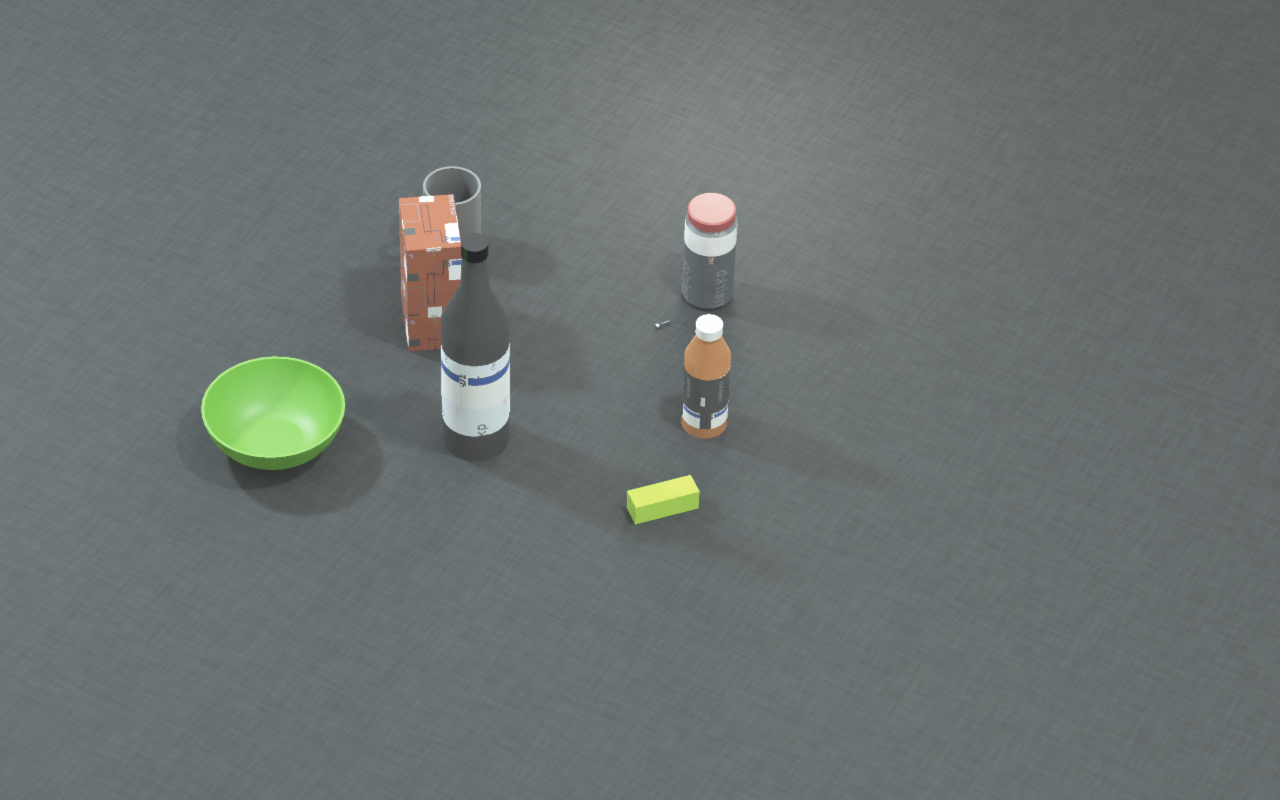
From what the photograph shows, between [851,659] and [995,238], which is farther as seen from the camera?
[995,238]

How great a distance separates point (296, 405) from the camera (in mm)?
4317

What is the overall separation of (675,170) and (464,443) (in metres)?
0.560

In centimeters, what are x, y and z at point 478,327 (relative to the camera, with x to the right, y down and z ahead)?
(-17.7, -8.0, 414.1)

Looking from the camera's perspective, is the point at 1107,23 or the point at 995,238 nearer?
the point at 995,238

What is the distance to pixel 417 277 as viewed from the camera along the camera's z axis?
432.1cm

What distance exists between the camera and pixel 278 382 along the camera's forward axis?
431.9cm

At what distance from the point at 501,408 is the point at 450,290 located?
0.182m

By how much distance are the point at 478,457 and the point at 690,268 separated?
36.1 cm

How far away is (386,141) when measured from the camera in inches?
183.72

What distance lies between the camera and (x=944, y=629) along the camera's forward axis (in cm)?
411.5

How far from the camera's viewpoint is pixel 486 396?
420.9cm

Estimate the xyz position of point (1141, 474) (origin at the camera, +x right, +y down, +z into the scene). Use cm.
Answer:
(57.0, 8.5, 429.1)

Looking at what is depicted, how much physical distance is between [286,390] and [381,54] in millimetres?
637

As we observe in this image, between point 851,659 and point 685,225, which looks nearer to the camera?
point 851,659

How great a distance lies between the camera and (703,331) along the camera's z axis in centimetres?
421.3

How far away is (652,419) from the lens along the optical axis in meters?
4.333
